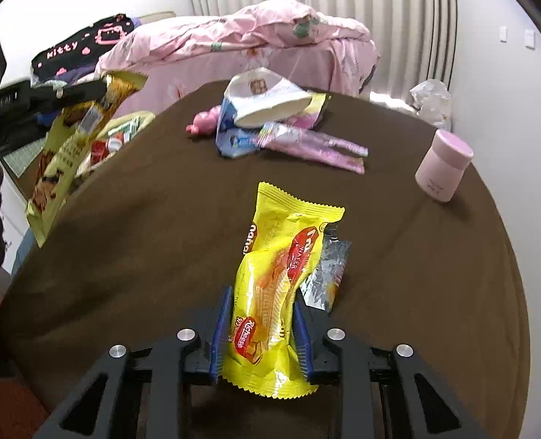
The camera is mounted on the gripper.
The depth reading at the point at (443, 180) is 8 inches.
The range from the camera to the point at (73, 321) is 4 inches.
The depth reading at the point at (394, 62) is 58 inches.
